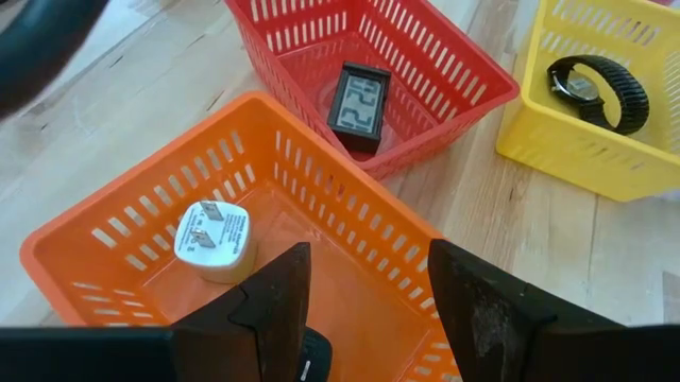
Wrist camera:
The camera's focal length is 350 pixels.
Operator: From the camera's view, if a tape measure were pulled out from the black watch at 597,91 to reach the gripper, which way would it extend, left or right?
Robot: Left.
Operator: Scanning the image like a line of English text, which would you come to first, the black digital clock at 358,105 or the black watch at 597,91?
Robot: The black digital clock.
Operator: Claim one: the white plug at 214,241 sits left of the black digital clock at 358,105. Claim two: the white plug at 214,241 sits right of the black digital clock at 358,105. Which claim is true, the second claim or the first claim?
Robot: The first claim.
